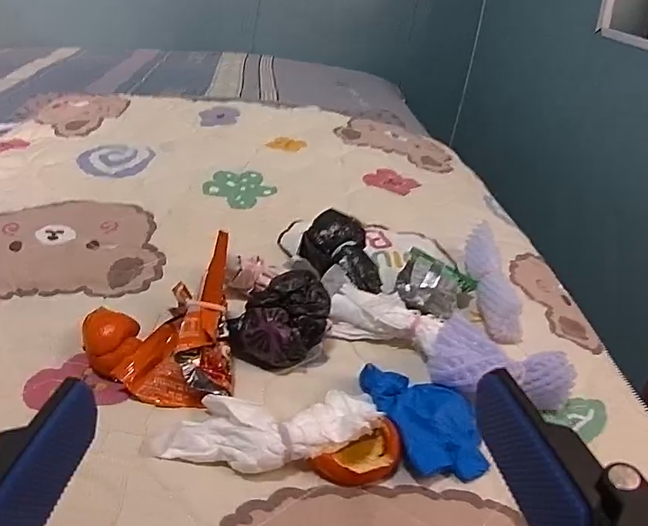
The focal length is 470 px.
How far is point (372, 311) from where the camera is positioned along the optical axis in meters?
0.410

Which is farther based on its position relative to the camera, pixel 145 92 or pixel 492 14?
pixel 492 14

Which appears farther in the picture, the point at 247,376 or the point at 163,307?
the point at 163,307

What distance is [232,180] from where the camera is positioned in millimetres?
621

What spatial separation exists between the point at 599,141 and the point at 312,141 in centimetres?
72.2

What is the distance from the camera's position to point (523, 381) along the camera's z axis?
1.109ft

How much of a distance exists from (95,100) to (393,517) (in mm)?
868

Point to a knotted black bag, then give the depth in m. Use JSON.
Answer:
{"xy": [282, 319], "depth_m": 0.358}

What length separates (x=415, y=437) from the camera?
0.298 m

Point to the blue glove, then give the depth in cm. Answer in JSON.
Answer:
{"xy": [428, 424], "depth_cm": 30.4}

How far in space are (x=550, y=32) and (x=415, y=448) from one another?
1.345m

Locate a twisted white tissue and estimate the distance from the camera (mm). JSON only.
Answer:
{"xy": [262, 431], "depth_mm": 279}

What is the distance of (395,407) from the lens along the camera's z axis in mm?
314

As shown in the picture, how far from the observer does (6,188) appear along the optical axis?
0.516 m

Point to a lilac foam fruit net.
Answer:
(503, 365)

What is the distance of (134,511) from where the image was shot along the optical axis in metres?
0.230

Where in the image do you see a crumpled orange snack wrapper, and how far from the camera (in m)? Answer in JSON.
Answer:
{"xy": [180, 358], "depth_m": 0.304}

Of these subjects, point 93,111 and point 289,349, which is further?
point 93,111

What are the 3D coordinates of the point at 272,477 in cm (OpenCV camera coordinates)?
(-3.1, 13.5, 27.5)

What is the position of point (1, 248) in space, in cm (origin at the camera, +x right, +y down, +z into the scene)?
(-34.1, -1.3, 41.8)

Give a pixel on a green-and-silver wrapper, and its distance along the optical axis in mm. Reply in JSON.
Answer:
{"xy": [430, 285], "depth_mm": 443}

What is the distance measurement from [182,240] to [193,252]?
25 mm

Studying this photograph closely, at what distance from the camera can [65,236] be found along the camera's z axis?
18.13 inches
